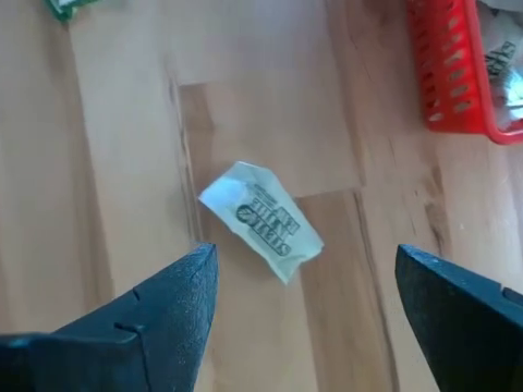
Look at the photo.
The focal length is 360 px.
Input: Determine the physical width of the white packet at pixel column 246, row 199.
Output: Around 1.2 inches.
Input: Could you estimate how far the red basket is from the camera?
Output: Around 6.3 inches.
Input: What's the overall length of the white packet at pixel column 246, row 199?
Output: Around 2.4 inches.
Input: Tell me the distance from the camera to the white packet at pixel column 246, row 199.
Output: Around 6.6 inches.
